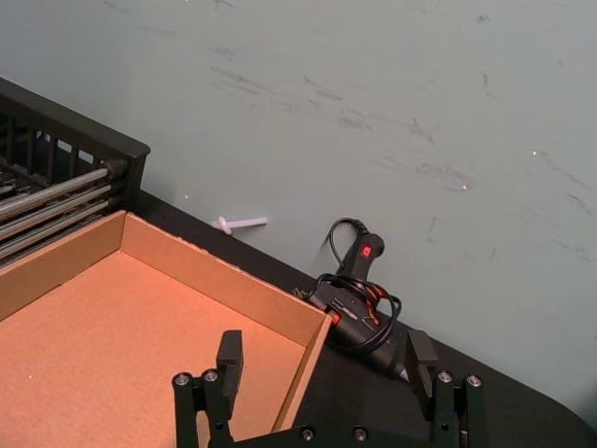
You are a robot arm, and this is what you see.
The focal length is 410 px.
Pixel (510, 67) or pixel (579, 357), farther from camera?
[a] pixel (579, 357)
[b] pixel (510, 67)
a
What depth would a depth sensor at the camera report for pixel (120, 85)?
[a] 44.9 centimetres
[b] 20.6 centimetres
a
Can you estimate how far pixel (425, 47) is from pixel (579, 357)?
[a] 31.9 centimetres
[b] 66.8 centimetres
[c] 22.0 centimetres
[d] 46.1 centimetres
a
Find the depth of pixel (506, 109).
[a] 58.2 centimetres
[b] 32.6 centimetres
b
